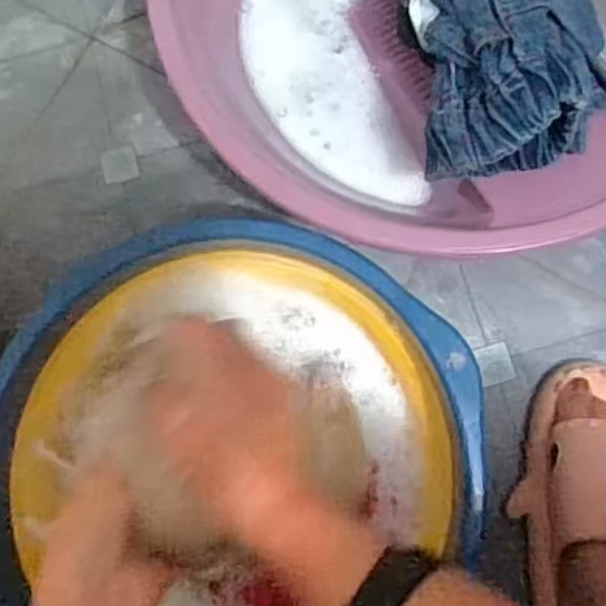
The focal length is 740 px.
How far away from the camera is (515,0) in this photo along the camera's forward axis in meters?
0.507

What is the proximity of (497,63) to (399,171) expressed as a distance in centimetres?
17.6

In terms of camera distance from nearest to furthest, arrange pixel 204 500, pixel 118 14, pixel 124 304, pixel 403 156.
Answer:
pixel 204 500, pixel 124 304, pixel 403 156, pixel 118 14

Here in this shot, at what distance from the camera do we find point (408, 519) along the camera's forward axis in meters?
0.589

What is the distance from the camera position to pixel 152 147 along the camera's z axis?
0.719m

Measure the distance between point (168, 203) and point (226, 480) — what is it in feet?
1.136

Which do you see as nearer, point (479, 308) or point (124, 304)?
point (124, 304)

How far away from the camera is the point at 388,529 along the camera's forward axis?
23.42 inches

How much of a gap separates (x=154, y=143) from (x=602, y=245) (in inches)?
17.50

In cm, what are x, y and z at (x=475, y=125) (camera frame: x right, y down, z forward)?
(12.3, -12.7, 51.5)

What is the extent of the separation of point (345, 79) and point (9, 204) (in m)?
0.342

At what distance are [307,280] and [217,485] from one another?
8.54 inches

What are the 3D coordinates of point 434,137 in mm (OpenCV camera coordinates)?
(99, -124, 539)

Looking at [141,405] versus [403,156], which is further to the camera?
[403,156]

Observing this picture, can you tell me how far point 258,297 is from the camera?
2.023ft

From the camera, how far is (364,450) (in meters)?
0.608

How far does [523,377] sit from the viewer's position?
0.688 meters

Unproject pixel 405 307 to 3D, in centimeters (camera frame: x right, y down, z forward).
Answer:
(7.5, 0.2, 54.9)

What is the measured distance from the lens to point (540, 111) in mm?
487

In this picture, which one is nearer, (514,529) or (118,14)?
(514,529)

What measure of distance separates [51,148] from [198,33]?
8.42 inches

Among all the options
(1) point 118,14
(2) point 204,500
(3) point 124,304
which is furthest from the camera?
(1) point 118,14

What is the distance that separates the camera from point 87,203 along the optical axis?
0.705 meters
